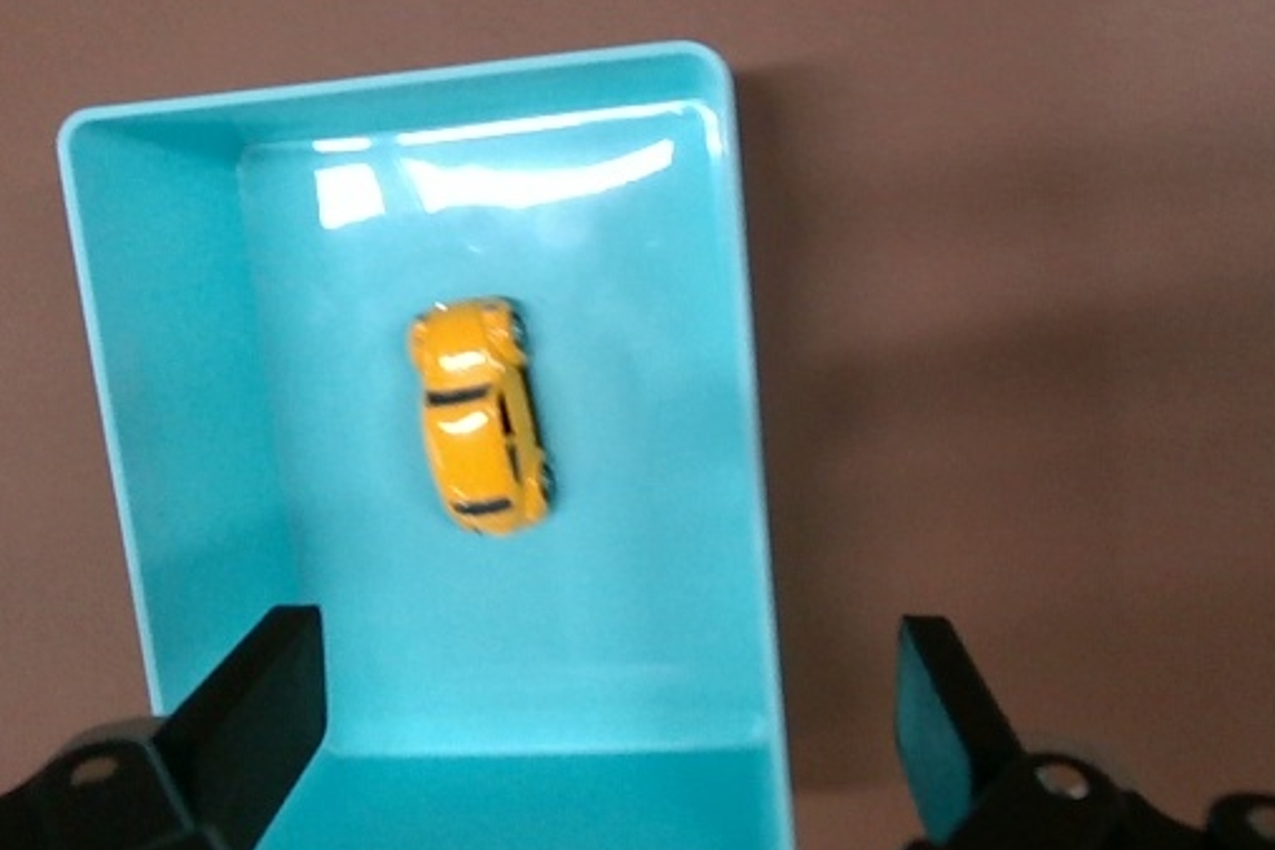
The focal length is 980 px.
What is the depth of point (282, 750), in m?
0.136
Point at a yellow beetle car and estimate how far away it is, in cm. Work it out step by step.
Location: (469, 343)
Edge pixels: (456, 303), (502, 533)
Apparent size = √((502 − 456)² + (533 − 303)²) = 235 px
Real size ≈ 10.2 cm
Distance from the camera = focal length × real size / apparent size = 980 × 10.2 / 235 = 42.5 cm
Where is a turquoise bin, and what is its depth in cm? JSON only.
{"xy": [557, 712], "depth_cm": 46.5}
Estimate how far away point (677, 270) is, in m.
0.432
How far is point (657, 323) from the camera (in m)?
0.436
